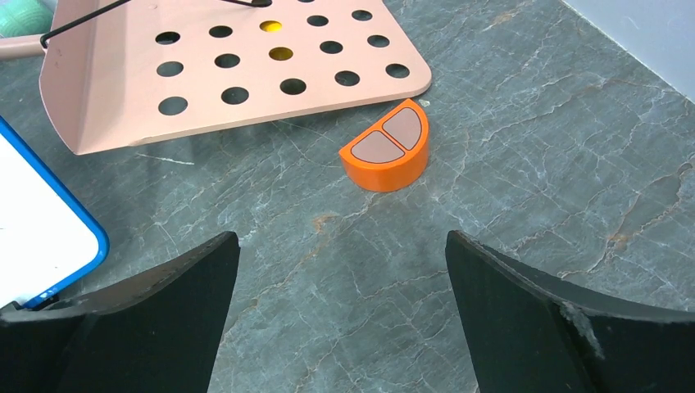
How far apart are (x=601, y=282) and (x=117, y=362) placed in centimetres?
22.6

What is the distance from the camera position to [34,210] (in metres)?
0.231

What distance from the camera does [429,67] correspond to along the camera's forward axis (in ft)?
0.974

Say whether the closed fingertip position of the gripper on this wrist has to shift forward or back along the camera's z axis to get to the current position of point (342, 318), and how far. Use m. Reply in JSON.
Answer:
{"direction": "forward", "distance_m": 0.067}

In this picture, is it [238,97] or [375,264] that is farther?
[238,97]

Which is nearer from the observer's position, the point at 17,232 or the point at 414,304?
the point at 414,304

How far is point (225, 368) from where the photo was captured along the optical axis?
217 millimetres

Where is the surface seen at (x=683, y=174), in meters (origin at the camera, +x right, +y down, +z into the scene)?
(0.205, -0.014, 0.213)

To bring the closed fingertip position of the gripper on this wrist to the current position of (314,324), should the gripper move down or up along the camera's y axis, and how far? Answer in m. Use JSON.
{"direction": "down", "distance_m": 0.061}

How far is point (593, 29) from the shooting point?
0.920 ft

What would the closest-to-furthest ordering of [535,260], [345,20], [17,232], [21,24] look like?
[535,260] → [17,232] → [345,20] → [21,24]

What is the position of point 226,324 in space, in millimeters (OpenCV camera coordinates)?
(-78, 83, 230)

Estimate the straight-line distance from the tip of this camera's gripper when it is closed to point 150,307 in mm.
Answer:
82

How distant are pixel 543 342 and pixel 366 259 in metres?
0.158

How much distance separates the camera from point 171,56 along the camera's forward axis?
10.91 inches

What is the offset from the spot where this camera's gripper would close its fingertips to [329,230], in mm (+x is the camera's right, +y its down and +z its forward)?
(-10, 6, 97)

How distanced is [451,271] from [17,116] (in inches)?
19.68

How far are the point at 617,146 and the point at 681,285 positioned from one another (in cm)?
9.1

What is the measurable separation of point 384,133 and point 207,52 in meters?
0.162

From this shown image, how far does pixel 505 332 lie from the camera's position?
0.094 m

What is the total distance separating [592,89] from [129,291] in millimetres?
305

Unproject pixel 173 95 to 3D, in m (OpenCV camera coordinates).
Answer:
(-0.123, -0.073, 0.251)

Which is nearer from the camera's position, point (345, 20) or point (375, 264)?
point (375, 264)

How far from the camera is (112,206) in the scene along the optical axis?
0.300 meters

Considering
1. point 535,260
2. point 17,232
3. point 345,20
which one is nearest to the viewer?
point 535,260

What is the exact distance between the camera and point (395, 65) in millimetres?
292

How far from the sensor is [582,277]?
0.650 ft
